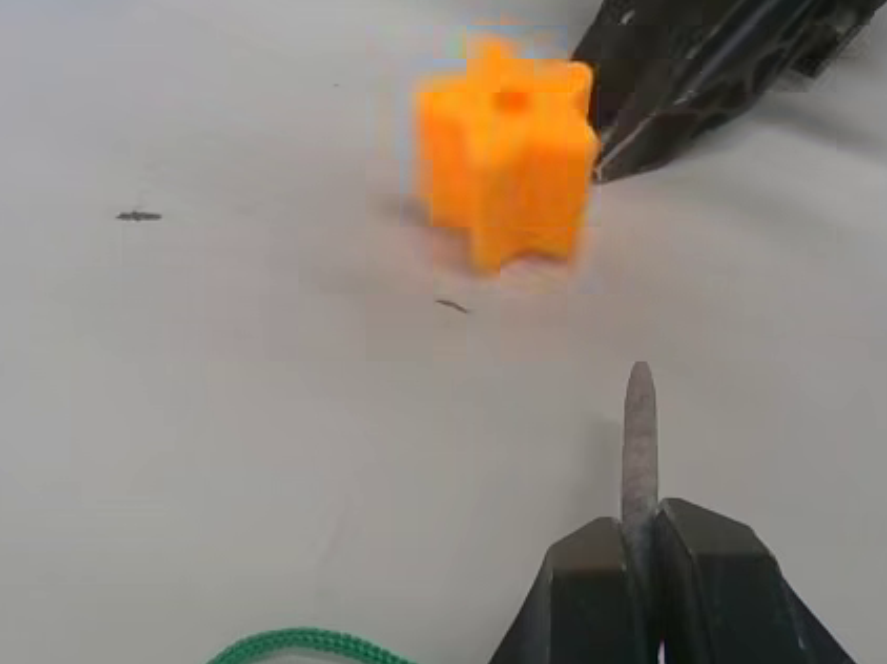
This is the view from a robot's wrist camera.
What does the orange-yellow star-shaped plastic block at pixel (509, 141) measure across?
Approximately 1.3 inches.
